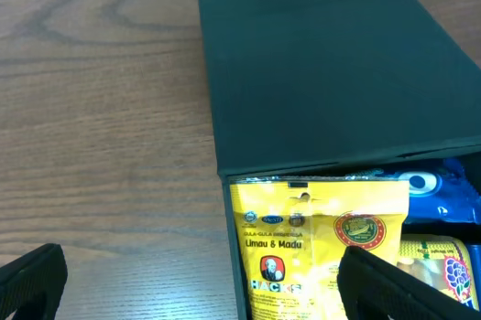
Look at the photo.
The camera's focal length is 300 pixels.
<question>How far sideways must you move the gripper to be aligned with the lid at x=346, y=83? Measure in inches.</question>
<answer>Right by 4.5 in</answer>
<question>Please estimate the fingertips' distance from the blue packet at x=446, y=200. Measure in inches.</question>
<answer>9.0 in</answer>
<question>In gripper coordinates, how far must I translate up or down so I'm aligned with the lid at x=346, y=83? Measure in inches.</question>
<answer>Up by 0.9 in</answer>
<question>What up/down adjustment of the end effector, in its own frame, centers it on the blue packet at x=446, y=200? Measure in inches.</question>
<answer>Down by 2.2 in</answer>
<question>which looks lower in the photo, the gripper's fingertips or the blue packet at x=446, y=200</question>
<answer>The gripper's fingertips</answer>
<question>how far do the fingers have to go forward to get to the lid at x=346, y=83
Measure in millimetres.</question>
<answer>160 mm</answer>
